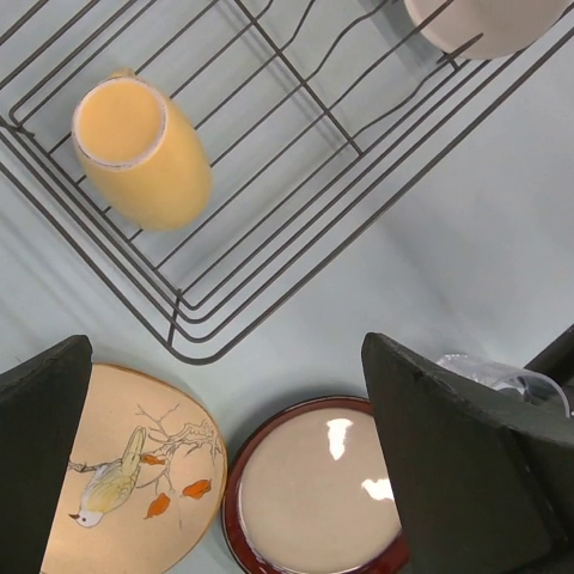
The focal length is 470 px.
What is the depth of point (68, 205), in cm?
38.4
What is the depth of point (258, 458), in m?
0.424
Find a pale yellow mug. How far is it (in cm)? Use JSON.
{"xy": [140, 152], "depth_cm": 26.4}
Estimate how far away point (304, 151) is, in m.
0.400
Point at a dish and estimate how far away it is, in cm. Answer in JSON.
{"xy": [307, 507], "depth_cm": 43.8}
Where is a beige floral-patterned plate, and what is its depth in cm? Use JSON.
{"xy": [144, 487], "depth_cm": 41.6}
